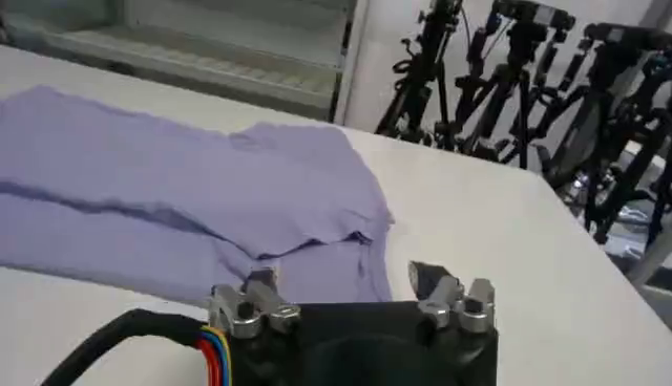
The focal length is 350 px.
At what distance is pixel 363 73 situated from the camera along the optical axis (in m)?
1.331

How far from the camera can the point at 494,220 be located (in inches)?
18.74

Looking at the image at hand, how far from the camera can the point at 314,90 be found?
1045 mm

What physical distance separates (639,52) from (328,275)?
1.188m

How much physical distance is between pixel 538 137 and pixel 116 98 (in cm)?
132.8

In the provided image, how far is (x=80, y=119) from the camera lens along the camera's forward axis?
19.28 inches

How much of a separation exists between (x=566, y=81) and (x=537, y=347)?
1218mm

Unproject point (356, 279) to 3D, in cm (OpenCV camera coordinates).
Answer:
(1.5, 7.5, 32.6)

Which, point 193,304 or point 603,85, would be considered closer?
point 193,304

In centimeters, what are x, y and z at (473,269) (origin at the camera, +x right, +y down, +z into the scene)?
(14.5, 7.6, 37.8)

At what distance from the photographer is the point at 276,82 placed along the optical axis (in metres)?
1.058

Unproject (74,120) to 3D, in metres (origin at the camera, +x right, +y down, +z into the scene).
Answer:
(-0.374, -0.112, 0.483)

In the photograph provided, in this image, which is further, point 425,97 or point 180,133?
point 425,97

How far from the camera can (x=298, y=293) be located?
11.75 inches

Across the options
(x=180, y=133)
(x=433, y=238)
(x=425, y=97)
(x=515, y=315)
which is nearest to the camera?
(x=515, y=315)

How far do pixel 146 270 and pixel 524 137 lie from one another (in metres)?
1.249

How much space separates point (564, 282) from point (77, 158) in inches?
22.76

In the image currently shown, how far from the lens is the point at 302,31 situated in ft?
4.224

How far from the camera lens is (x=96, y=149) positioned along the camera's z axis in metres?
0.429

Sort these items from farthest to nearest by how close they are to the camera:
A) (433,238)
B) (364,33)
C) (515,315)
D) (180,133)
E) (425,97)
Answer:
(364,33)
(425,97)
(180,133)
(433,238)
(515,315)

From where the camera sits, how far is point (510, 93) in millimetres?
1098

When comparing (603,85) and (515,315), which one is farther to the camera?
(603,85)

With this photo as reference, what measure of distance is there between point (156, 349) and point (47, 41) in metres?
1.267
